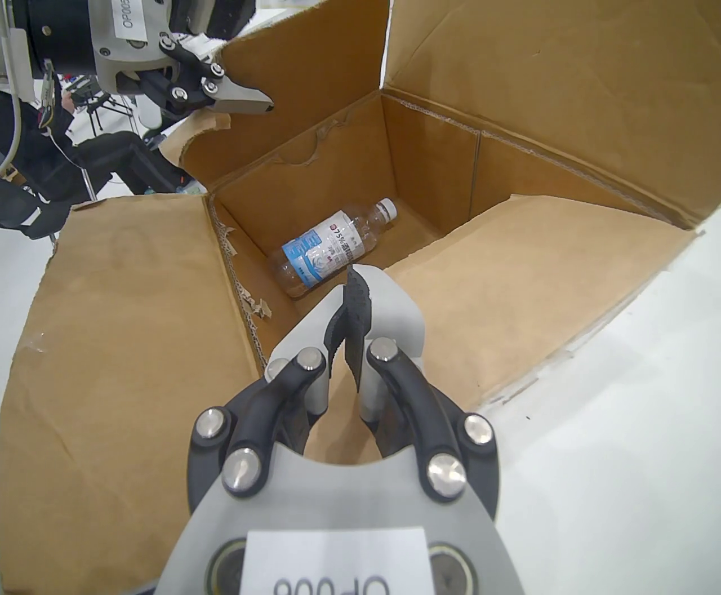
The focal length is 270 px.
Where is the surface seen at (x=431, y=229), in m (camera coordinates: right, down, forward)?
(0.112, -0.082, 0.364)

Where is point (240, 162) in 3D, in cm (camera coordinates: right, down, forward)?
(-11.6, -13.7, 28.8)

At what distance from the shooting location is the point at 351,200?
37.3cm

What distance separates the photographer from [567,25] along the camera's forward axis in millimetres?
134

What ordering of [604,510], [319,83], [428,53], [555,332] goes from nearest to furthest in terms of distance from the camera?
1. [555,332]
2. [604,510]
3. [428,53]
4. [319,83]

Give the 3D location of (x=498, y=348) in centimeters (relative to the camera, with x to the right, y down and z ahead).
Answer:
(7.4, 2.9, 13.1)

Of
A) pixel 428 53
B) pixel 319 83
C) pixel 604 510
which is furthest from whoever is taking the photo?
pixel 319 83

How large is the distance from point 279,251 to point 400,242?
0.165 meters

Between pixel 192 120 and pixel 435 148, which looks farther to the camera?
pixel 435 148

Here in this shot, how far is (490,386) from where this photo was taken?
4.82 inches

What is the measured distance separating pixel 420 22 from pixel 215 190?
258 mm

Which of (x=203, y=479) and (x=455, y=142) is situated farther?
(x=455, y=142)

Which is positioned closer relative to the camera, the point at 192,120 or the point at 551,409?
the point at 192,120

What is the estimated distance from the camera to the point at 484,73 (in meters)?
0.191

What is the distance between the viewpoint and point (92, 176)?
139.3 centimetres

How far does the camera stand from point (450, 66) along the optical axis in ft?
0.705

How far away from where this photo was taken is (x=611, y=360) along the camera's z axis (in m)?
0.234

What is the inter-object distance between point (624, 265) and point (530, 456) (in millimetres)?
180

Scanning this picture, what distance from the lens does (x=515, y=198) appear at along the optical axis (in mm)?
210

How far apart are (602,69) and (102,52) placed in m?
0.293

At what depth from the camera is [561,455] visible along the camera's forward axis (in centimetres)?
21.3

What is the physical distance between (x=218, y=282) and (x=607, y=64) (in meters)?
0.274

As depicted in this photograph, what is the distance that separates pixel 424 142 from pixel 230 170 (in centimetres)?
21.2
